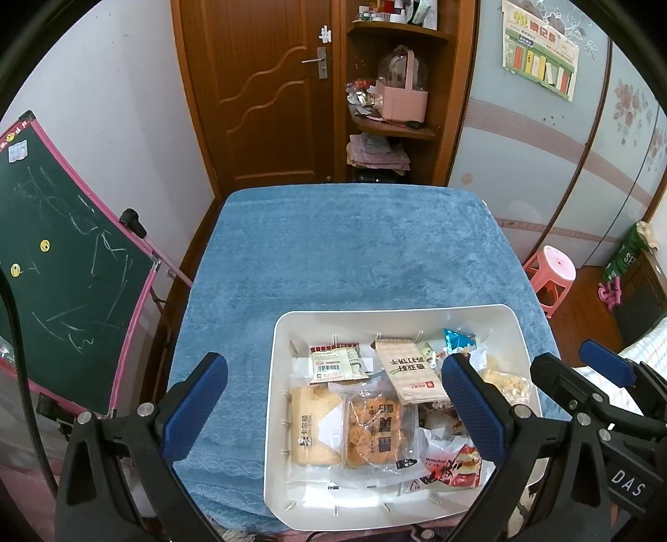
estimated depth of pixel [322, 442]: 0.245 m.
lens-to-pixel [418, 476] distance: 0.205 m.
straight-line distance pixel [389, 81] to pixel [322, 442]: 1.074 m.
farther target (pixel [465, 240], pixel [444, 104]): Pixel [444, 104].
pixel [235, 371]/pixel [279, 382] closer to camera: Pixel [279, 382].
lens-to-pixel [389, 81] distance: 0.729 m.
